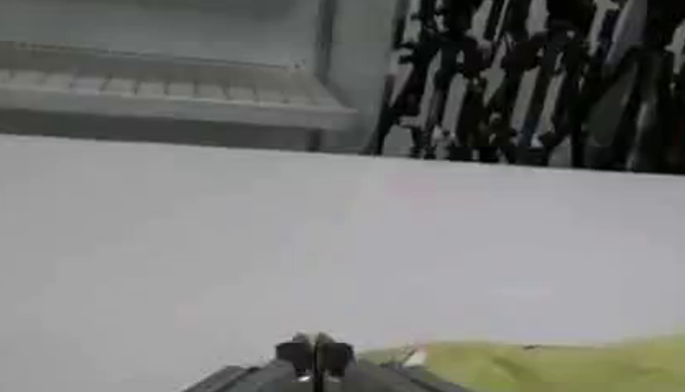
How far off is the spot at pixel x=128, y=50 from whoever took this picture?
Answer: 124.6 cm
How far off is the spot at pixel x=554, y=102 from whoever took this picture?
Answer: 150.1 cm
How far off is the spot at pixel x=378, y=20 from whoever took this picture?
Answer: 99.5 cm
